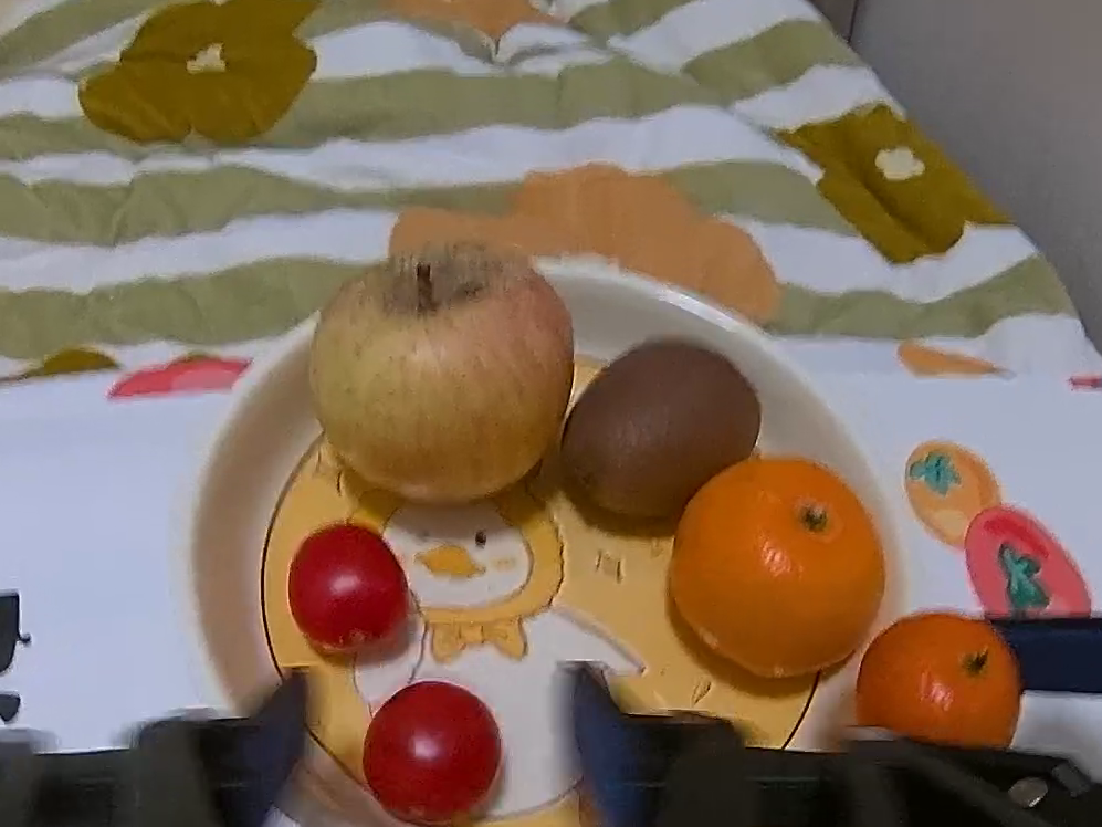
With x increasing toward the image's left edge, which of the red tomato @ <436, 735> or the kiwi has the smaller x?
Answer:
the kiwi
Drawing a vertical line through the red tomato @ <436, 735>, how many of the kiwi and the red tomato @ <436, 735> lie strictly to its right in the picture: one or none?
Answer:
one
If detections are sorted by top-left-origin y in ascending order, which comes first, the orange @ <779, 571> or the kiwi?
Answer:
the kiwi
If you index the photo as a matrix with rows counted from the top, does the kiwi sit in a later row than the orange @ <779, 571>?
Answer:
no
